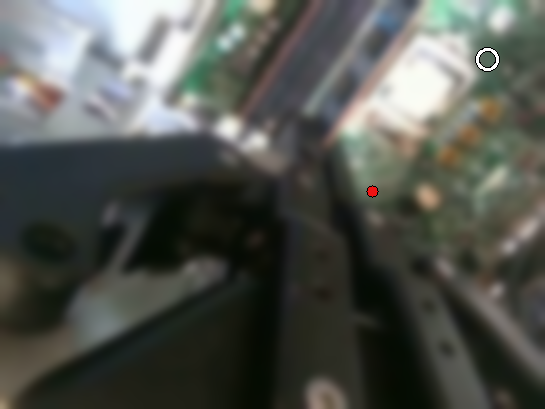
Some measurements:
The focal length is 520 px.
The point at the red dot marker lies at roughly 34.5 centimeters from the camera.
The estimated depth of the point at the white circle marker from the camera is 29.5 centimeters.
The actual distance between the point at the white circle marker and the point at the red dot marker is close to 10.8 centimeters.
